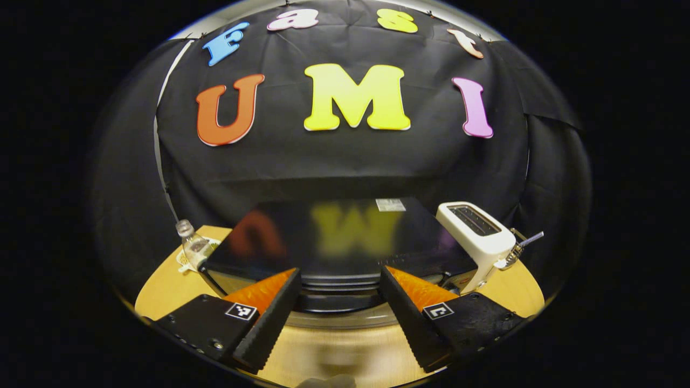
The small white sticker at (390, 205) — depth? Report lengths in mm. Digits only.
268
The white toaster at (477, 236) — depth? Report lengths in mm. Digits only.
212
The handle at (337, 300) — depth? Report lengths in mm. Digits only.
131
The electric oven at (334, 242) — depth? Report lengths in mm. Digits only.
185
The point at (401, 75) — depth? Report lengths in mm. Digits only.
420
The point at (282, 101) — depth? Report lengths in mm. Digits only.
441
